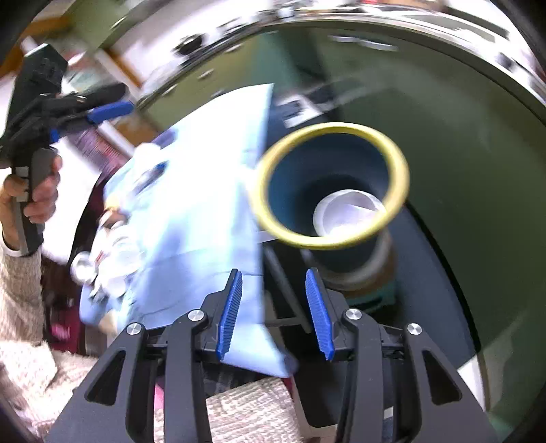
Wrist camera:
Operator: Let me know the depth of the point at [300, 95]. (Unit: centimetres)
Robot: Roughly 170.0 cm from the viewpoint.
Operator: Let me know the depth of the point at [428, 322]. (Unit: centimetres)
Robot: Roughly 58.2 cm from the viewpoint.
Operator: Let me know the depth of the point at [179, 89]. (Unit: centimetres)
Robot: Roughly 139.5 cm from the viewpoint.
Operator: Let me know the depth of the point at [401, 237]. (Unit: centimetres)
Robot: Roughly 79.9 cm from the viewpoint.
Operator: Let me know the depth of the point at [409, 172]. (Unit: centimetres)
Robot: Roughly 63.7 cm from the viewpoint.
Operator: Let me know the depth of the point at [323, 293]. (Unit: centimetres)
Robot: Roughly 9.0 cm from the viewpoint.
